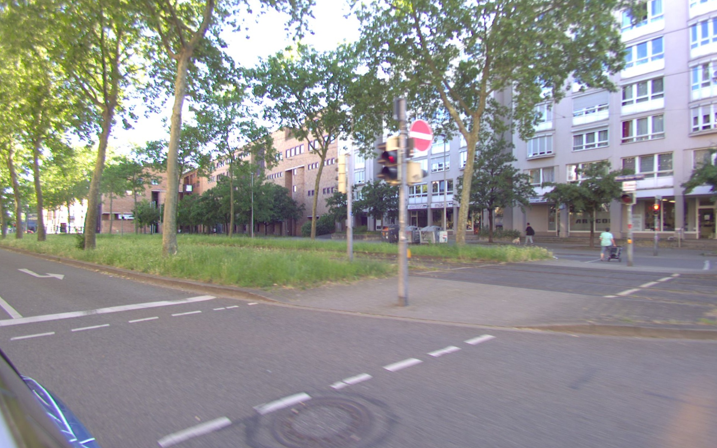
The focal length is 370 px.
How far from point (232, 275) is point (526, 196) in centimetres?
3116

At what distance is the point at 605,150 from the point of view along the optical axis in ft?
94.8

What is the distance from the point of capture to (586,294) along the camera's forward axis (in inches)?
290

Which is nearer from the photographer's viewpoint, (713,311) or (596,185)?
(713,311)

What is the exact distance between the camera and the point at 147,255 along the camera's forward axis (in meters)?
13.2

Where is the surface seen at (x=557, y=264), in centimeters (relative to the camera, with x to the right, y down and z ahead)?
(759, 148, 1439)

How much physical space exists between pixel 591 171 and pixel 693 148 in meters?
7.06

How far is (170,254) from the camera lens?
12.9 m

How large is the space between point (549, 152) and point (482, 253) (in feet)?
71.2

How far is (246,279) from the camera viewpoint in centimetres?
856

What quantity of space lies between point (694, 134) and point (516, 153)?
40.6 ft

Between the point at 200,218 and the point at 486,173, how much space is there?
44792 mm

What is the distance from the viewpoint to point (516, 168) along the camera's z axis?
1363 inches

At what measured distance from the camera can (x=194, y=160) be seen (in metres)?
37.9

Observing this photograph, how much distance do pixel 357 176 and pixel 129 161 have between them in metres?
30.6

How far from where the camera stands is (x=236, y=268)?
31.5 ft

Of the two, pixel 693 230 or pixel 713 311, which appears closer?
pixel 713 311

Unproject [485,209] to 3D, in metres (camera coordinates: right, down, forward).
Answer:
(10.17, -1.15, 30.24)

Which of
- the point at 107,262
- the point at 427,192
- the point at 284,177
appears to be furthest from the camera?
the point at 284,177

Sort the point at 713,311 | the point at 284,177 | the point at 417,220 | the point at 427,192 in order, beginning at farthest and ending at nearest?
the point at 284,177 → the point at 417,220 → the point at 427,192 → the point at 713,311

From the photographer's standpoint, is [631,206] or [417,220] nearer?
[631,206]

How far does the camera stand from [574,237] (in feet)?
105

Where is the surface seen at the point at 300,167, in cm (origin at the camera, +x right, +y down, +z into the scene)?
(-1034, -985, 6622)
